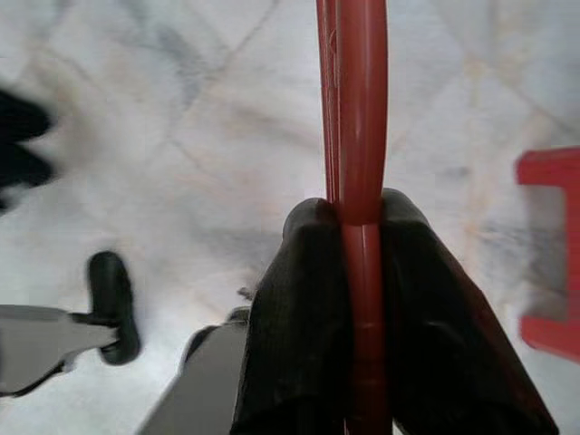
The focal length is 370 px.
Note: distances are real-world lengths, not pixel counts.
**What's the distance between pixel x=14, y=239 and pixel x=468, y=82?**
31.7 inches.

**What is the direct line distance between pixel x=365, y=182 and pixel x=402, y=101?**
23.1 inches.

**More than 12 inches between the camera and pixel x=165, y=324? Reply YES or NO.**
YES.

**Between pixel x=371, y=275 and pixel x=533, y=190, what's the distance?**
26.6 inches.

